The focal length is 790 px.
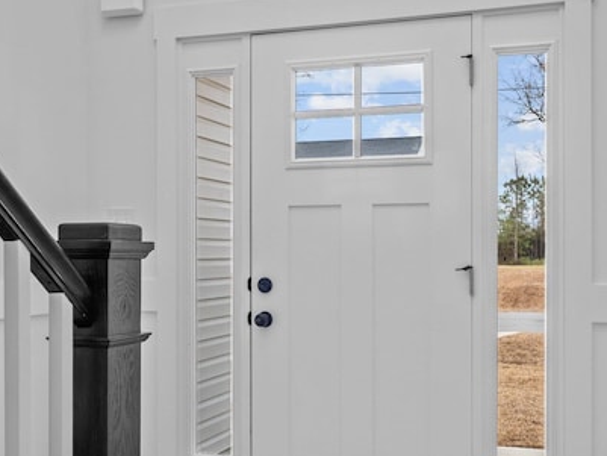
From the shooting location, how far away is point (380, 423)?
2971 millimetres

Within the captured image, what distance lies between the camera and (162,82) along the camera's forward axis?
335cm

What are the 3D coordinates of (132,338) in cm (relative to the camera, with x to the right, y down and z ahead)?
(-37, 24, 173)

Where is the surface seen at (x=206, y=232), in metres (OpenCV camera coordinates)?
(-0.40, 0.02, 3.31)

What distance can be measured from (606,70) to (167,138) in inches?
68.3

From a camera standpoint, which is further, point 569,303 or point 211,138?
point 211,138

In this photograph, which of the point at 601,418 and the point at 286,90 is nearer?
the point at 601,418

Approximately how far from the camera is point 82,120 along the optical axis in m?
3.45

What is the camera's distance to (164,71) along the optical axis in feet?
11.0

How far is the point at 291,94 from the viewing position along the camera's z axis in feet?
10.4

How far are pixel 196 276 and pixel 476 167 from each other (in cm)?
123

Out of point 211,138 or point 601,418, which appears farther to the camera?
point 211,138

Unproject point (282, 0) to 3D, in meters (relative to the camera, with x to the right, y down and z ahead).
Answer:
(-0.08, -0.89, 3.17)

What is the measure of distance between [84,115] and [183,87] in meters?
0.47

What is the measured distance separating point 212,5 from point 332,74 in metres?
0.58

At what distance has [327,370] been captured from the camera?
3060 millimetres

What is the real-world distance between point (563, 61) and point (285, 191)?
115 centimetres

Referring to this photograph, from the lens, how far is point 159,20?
132 inches

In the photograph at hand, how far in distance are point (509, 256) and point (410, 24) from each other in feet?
3.11

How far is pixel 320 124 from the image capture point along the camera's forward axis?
10.3ft

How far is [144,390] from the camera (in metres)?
3.35
